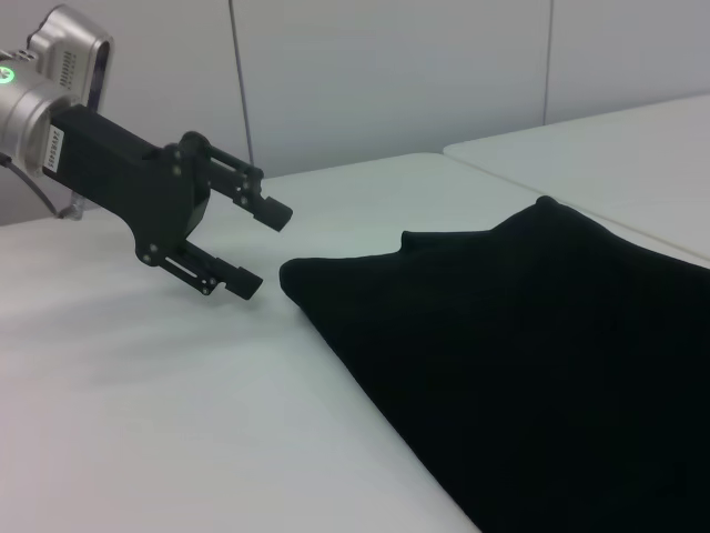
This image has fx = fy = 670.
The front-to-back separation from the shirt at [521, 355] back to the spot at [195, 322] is 0.06 metres.
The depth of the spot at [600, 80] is 0.89 metres.
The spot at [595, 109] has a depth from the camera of 0.91 metres.
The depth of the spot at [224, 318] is 0.44 metres.
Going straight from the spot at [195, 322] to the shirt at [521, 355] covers 0.21 metres.
